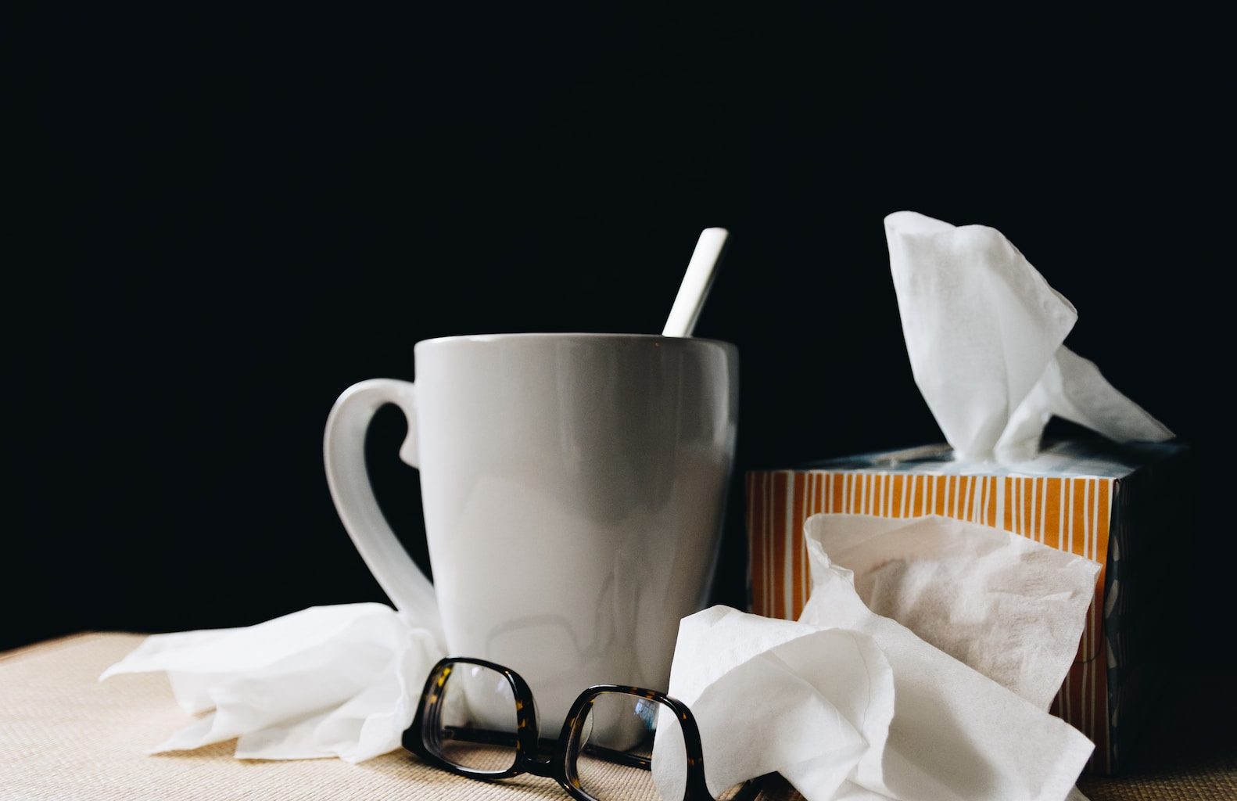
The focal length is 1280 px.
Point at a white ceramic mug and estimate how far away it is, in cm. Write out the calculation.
Pixel: (554, 498)
Endpoints: (331, 490), (722, 505)
Apparent size = √((722 − 331)² + (505 − 490)²) = 391 px
Real size ≈ 10.7 cm
Depth = focal length × real size ÷ apparent size = 1280 × 10.7 ÷ 391 = 35.0 cm
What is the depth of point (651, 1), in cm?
46.6
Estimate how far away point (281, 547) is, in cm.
50.8
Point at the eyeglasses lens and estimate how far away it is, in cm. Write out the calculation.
Pixel: (474, 720)
Endpoints: (467, 664), (479, 771)
Apparent size = √((479 − 467)² + (771 − 664)²) = 108 px
Real size ≈ 3.1 cm
Depth = focal length × real size ÷ apparent size = 1280 × 3.1 ÷ 108 = 36.7 cm
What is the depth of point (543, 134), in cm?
48.1
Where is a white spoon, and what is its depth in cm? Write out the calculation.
Pixel: (695, 282)
Endpoints: (674, 335), (718, 228)
Apparent size = √((718 − 674)² + (335 − 228)²) = 116 px
Real size ≈ 3.5 cm
Depth = focal length × real size ÷ apparent size = 1280 × 3.5 ÷ 116 = 38.6 cm
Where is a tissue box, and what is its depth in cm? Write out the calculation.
Pixel: (1035, 508)
Endpoints: (746, 478), (1181, 593)
Apparent size = √((1181 − 746)² + (593 − 478)²) = 450 px
Real size ≈ 12.2 cm
Depth = focal length × real size ÷ apparent size = 1280 × 12.2 ÷ 450 = 34.7 cm
